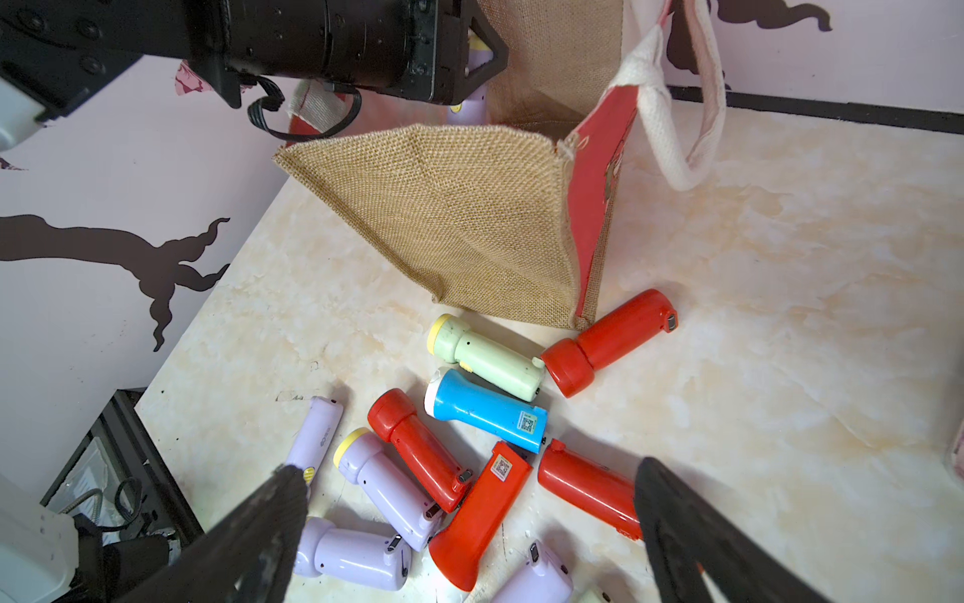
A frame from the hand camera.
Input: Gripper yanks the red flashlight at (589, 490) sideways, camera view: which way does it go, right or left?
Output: Left
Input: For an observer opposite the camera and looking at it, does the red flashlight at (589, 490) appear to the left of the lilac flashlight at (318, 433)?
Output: Yes
